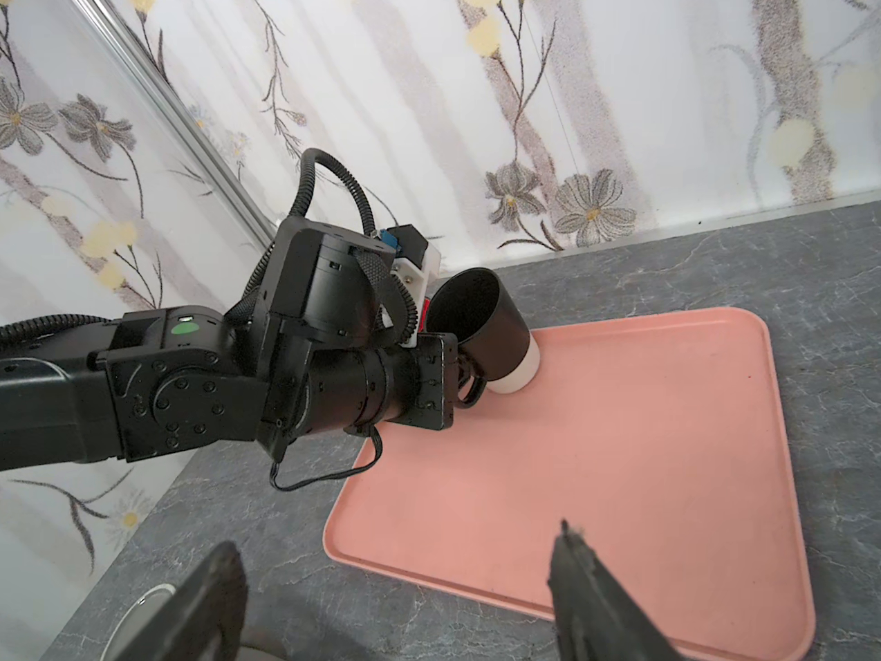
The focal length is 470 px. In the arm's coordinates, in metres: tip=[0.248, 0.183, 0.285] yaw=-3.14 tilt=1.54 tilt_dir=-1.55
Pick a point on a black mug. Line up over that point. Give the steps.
Black mug: at (489, 326)
Where the gripper would land: below the image
Offset right in the image ≈ 0.007 m
Offset up in the image ≈ 0.314 m
Image right, in the arm's axes = (cos(yaw), sin(yaw)) = (cos(-3.14), sin(-3.14)) = (-1.000, -0.002)
Image up, in the arm's axes = (-sin(yaw), cos(yaw)) = (0.002, -1.000)
Move = offset right × image right + offset up × image up = 0.007 × (-1.000, -0.002) + 0.314 × (0.002, -1.000) = (-0.006, -0.314) m
Goal = tip + move = (0.248, 0.183) + (-0.006, -0.314) = (0.242, -0.131) m
Distance to move = √((-0.006)² + (-0.314)²) = 0.314 m
Already lined up (within 0.02 m)? 0.314 ≥ 0.02, so no
